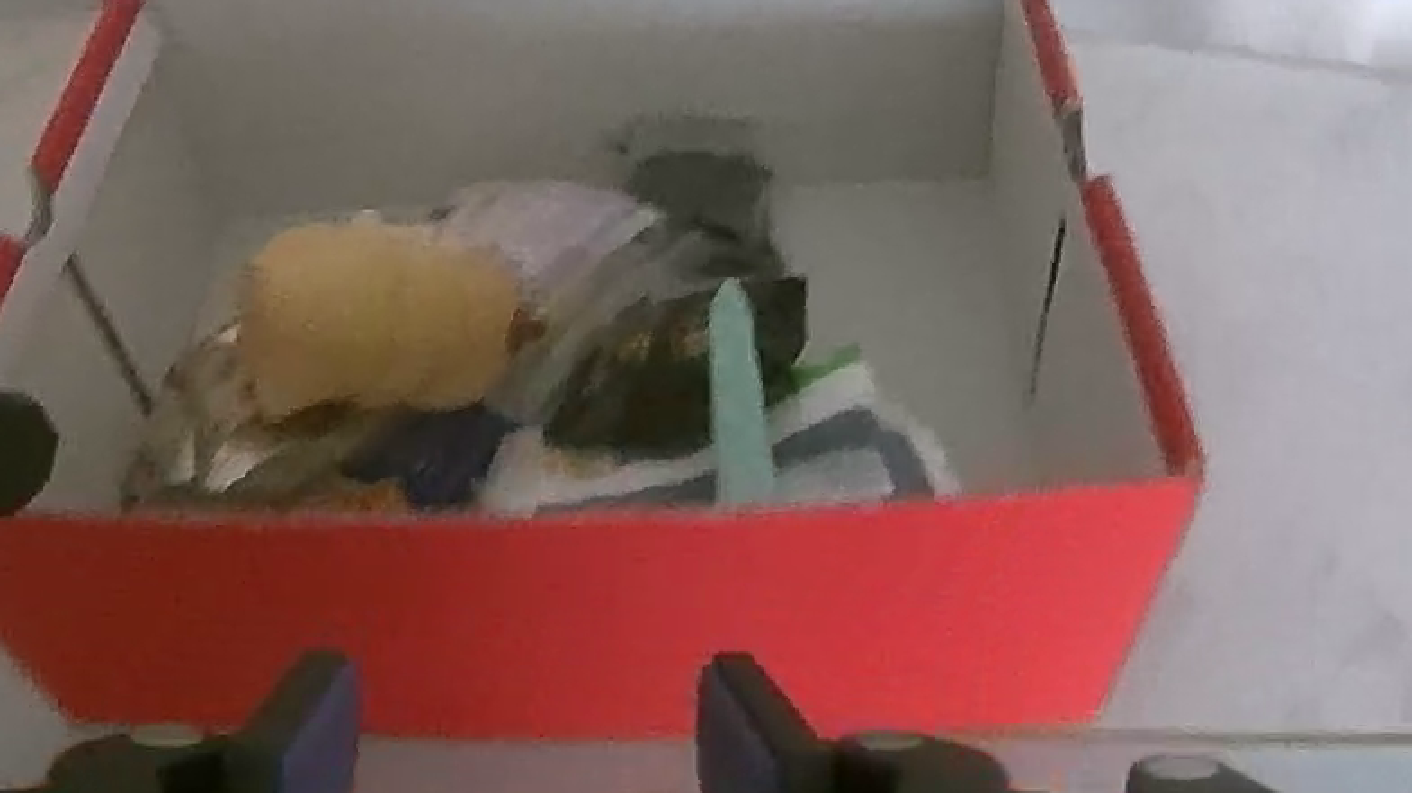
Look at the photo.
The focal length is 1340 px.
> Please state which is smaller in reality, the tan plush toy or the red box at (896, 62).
The tan plush toy.
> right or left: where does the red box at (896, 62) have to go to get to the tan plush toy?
Left.
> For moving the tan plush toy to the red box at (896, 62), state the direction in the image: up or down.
Up.
